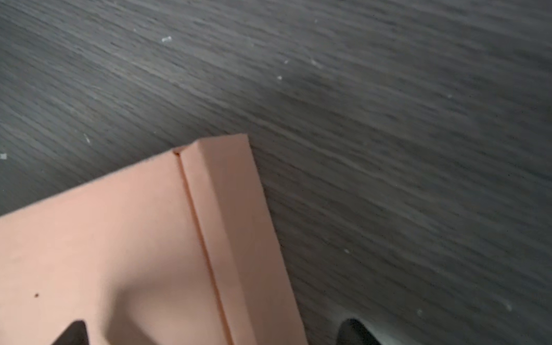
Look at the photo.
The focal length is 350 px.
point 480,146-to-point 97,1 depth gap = 27mm
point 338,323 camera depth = 123mm
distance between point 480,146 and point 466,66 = 20mm
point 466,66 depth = 103mm
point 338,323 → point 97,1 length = 147mm
